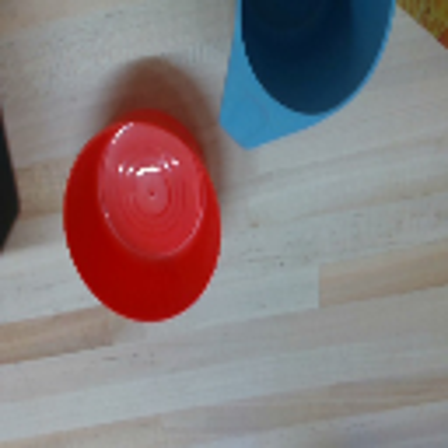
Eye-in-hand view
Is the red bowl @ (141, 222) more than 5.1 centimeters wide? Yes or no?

Yes.

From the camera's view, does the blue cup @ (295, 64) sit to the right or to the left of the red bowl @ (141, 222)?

Right.

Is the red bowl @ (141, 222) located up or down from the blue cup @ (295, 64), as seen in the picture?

Down.

